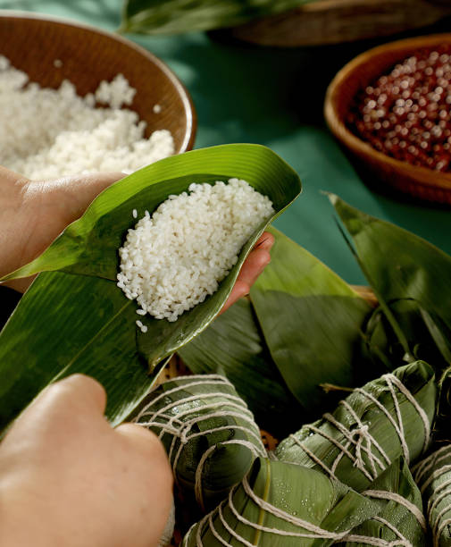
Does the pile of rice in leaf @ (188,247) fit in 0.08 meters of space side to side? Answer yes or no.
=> yes
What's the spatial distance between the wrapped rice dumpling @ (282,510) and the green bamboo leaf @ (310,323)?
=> 0.137 meters
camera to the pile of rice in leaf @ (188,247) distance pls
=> 0.419 meters
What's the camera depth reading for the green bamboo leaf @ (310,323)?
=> 0.496 meters
